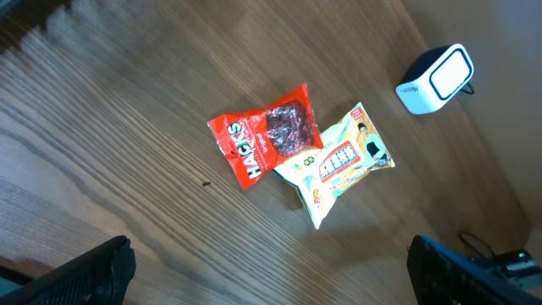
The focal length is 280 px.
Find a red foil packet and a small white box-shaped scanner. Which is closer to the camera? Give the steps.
Red foil packet: at (262, 135), depth ≈ 40.9 cm
Small white box-shaped scanner: at (439, 73), depth ≈ 51.9 cm
Comparison: 40.9 < 51.9
Closer: red foil packet
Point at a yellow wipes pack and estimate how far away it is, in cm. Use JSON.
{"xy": [323, 170], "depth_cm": 46.9}
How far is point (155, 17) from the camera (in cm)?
36.1
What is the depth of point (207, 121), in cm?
40.4
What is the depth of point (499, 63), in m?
0.557
